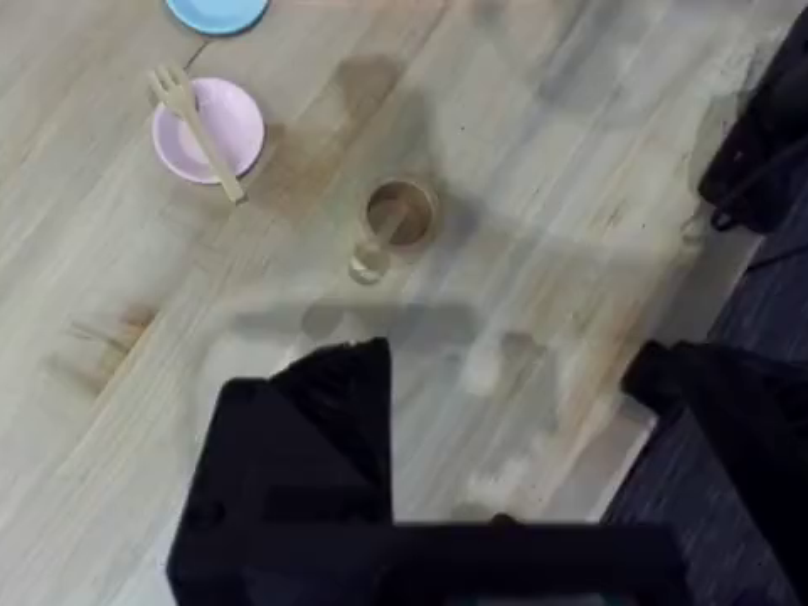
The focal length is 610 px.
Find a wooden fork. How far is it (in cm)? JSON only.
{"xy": [170, 83], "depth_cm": 45.0}
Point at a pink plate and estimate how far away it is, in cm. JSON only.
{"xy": [231, 111], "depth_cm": 45.4}
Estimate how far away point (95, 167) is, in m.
0.446
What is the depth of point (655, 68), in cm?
50.3
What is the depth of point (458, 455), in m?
0.456
